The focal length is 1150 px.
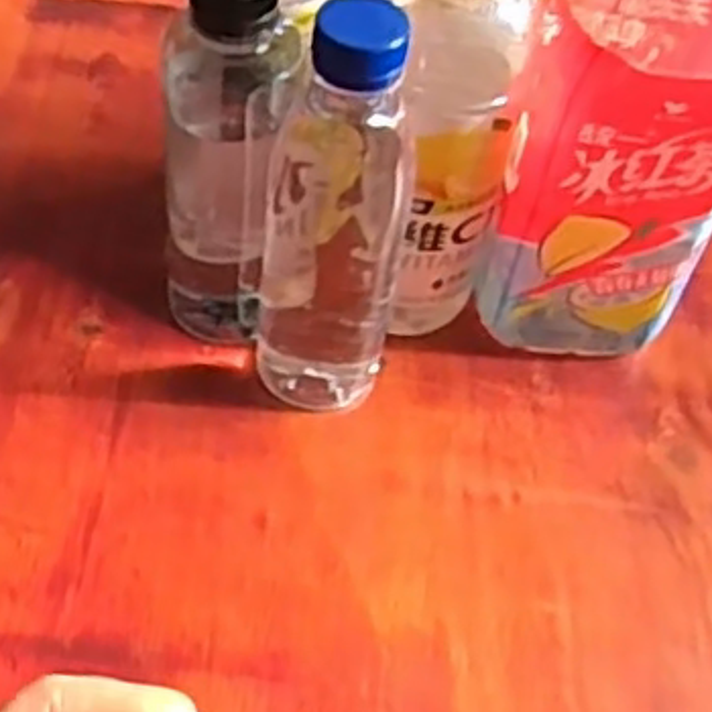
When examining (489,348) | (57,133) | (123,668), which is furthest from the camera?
(57,133)

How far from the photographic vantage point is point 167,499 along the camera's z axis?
472 millimetres

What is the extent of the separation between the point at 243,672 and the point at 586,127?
24.1 centimetres

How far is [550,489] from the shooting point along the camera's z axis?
498mm

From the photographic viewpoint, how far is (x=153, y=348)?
1.710 ft

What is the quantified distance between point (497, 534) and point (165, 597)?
0.139 metres

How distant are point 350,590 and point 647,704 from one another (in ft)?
0.396

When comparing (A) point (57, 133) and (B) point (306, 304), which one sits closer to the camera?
(B) point (306, 304)

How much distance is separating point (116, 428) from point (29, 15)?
29.4 centimetres

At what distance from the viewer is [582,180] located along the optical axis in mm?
456

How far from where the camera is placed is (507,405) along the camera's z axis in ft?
1.716

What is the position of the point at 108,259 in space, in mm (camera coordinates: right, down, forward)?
(-118, -46, 549)

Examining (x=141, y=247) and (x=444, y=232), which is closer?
(x=444, y=232)

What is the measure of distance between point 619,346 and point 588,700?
16.7cm

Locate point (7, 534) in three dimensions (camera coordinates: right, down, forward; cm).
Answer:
(-14.1, 7.2, 45.6)

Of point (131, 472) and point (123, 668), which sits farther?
point (131, 472)

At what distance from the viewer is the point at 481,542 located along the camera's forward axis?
479 mm

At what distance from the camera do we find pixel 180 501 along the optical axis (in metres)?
0.472

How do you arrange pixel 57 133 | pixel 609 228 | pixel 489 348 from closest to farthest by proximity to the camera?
pixel 609 228
pixel 489 348
pixel 57 133

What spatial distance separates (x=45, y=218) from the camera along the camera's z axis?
56.5 centimetres

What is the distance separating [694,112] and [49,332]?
28.6 centimetres

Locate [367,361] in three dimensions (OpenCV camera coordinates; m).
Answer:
(0.005, 0.002, 0.509)

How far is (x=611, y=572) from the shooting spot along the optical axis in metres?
0.478
